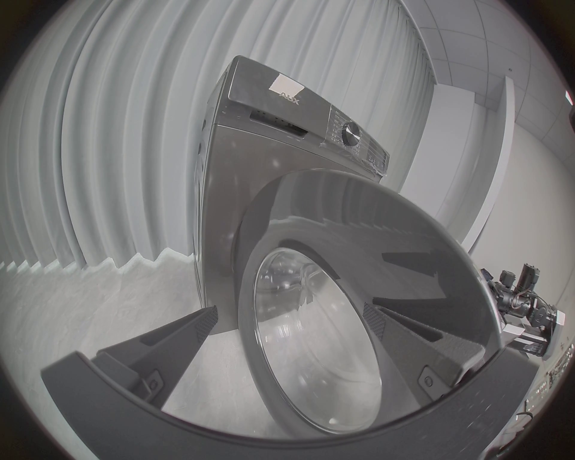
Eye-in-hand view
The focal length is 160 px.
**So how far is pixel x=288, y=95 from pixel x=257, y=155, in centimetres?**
Approx. 12.6 cm.

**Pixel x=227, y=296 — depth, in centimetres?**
Approx. 43.2 cm.

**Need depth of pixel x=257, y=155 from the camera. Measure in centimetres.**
Approx. 26.6 cm.

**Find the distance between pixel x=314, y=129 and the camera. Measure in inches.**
Approx. 11.0 in.

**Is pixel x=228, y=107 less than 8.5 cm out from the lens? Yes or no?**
No.

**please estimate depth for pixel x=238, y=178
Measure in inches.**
Approx. 10.7 in.

